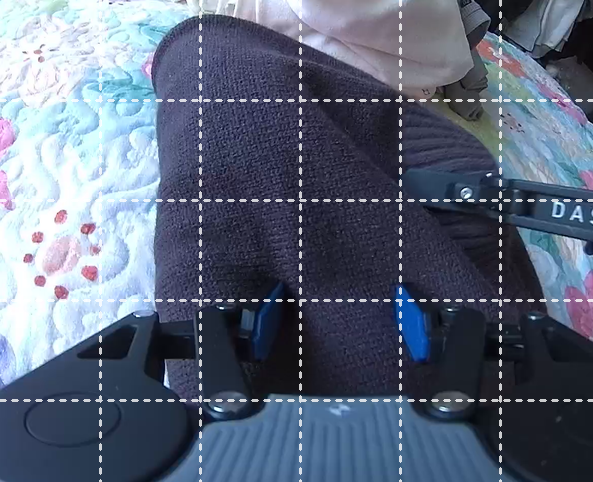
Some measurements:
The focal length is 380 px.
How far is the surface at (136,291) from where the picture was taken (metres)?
0.188 metres
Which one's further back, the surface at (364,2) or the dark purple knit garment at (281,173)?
The surface at (364,2)
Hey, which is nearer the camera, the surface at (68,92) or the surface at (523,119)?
The surface at (68,92)
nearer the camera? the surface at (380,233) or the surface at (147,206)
The surface at (380,233)
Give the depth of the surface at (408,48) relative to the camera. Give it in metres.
0.308 metres
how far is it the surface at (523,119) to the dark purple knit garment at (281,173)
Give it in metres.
0.544 metres
